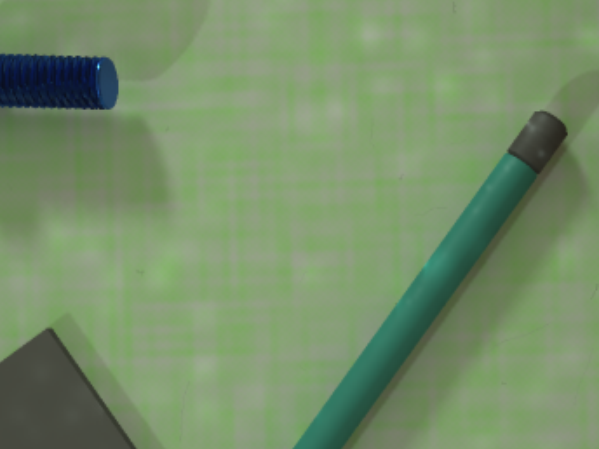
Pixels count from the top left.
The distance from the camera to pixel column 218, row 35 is 0.207 meters.
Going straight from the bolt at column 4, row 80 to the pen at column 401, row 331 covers 0.103 meters.
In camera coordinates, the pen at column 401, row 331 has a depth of 0.184 meters.
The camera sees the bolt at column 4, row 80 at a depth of 0.198 meters.
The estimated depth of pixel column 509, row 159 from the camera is 0.185 meters.
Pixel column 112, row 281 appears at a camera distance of 0.205 meters.
